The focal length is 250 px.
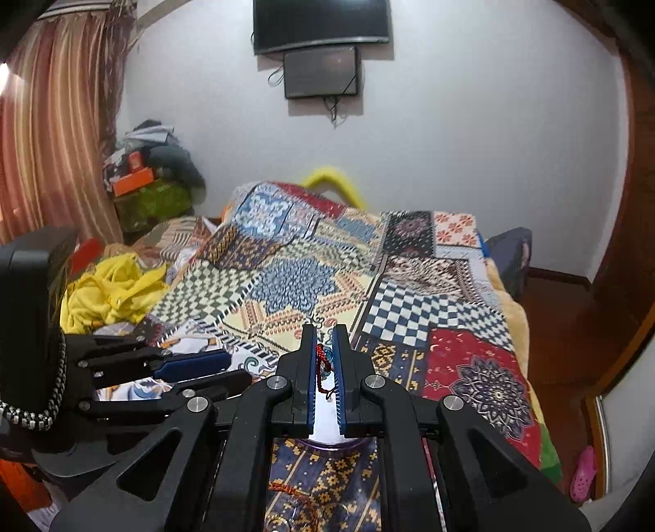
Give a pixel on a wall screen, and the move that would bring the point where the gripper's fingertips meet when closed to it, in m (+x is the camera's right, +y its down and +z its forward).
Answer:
[324,72], offset (0.021, -1.034, 0.854)

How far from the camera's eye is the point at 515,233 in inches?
41.12

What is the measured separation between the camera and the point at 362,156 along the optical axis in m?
1.259

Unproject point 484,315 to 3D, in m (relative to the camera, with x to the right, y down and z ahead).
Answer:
(0.272, 0.074, 0.348)

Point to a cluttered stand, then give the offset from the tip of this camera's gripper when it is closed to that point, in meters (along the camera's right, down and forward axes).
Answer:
(152,180), offset (-1.044, -0.599, 1.122)

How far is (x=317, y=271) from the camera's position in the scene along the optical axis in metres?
0.393

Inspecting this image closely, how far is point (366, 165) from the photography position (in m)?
1.284

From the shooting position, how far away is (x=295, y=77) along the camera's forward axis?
1.027 meters

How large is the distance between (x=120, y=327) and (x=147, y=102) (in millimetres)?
1894

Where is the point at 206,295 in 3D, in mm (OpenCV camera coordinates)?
(-200, 43, 414)

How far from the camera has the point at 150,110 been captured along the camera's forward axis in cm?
133.8

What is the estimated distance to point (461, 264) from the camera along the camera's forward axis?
0.545 meters

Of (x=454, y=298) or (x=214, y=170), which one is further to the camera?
(x=214, y=170)

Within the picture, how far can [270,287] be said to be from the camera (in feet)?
1.231

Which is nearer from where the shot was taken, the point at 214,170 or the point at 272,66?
the point at 272,66

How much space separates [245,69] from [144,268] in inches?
48.84

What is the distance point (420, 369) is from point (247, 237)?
19.41 inches

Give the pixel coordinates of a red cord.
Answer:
(287, 489)

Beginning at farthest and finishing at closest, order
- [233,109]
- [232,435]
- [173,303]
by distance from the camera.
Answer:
[233,109] → [173,303] → [232,435]

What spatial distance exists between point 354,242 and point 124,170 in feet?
5.186

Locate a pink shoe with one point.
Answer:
[583, 475]
